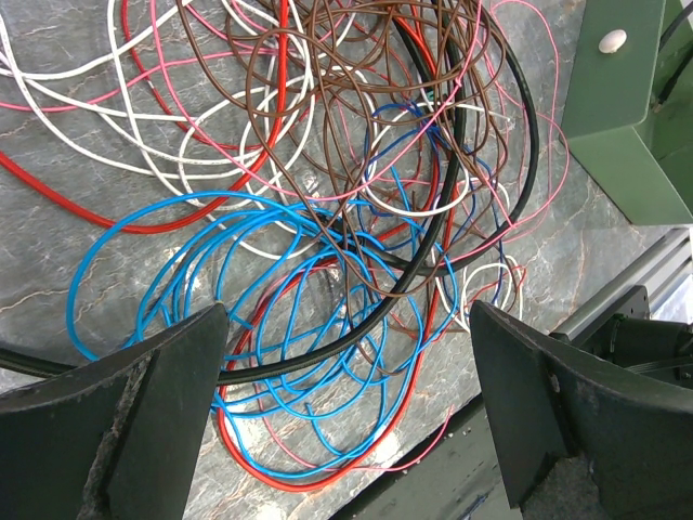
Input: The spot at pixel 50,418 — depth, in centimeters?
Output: About 6 cm from the camera.
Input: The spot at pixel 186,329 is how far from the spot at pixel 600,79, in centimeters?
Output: It comes to 41 cm.
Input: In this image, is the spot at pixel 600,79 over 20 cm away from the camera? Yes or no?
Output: Yes.
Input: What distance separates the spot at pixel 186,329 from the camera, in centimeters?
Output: The spot at pixel 186,329 sits about 12 cm away.
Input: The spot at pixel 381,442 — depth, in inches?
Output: Maybe 10 in.
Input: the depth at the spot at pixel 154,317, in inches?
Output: Close to 7 in.
